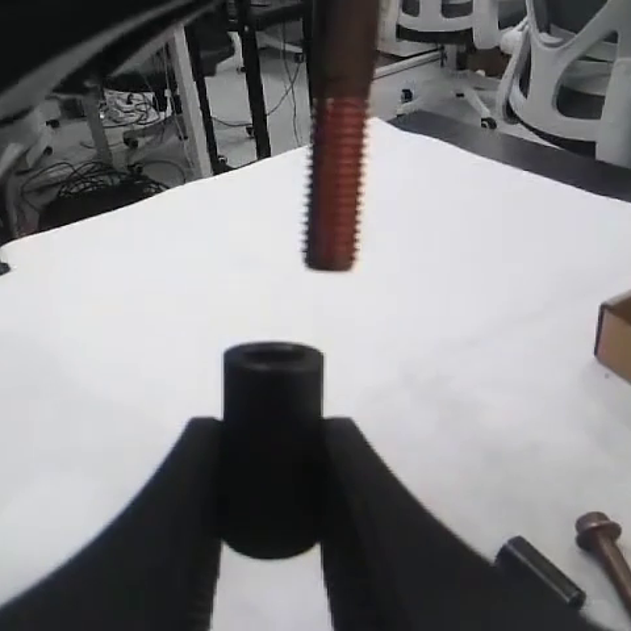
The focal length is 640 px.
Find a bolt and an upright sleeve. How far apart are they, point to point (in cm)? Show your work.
Bolt: at (333, 172), depth ≈ 11.2 cm
Upright sleeve: at (271, 387), depth ≈ 10.5 cm
Difference in the image plane ≈ 3.8 cm
Depth difference = 11.2 - 10.5 = 0.7 cm
Total distance = sqrt(difference in the image plane^2 + depth difference^2) = sqrt(3.8^2 + 0.7^2) = 3.9 cm
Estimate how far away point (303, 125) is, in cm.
278.4
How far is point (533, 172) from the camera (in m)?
0.638
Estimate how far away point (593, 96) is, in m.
1.515
